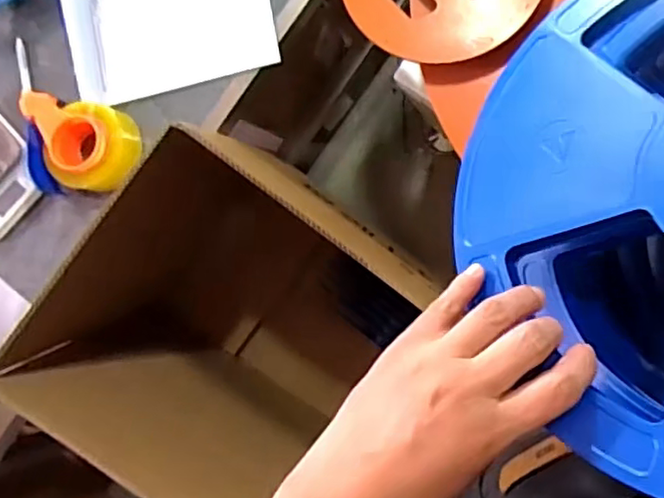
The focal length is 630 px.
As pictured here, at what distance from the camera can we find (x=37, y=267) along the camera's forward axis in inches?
42.00

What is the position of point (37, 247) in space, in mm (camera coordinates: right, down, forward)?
(-429, -6, 1064)

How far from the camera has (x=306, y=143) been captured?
1.28 meters

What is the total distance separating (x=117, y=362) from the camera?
1.05 metres

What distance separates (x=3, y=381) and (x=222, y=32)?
0.52 m

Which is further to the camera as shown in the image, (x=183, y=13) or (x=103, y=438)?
(x=103, y=438)

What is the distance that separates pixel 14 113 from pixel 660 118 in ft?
3.26

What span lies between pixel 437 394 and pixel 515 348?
0.04 m

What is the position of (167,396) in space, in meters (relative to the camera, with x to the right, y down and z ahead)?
(-0.263, 0.247, 1.166)

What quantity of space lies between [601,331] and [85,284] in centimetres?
66.1

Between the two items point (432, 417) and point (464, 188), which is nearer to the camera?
point (432, 417)

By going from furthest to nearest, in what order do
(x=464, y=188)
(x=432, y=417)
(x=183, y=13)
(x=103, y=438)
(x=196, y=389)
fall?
(x=196, y=389) → (x=103, y=438) → (x=183, y=13) → (x=464, y=188) → (x=432, y=417)

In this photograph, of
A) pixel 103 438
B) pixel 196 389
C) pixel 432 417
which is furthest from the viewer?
pixel 196 389

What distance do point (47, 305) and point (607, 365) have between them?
651 mm

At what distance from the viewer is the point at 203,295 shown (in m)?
1.18

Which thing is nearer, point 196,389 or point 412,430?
point 412,430

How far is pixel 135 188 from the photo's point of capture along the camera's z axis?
32.00 inches

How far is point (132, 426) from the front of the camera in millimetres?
1106

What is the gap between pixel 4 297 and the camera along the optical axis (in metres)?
1.07

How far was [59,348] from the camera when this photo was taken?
929 millimetres

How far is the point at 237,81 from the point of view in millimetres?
935

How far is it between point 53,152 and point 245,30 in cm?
31.6

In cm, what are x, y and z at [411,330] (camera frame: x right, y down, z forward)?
(4.3, 4.2, 33.2)
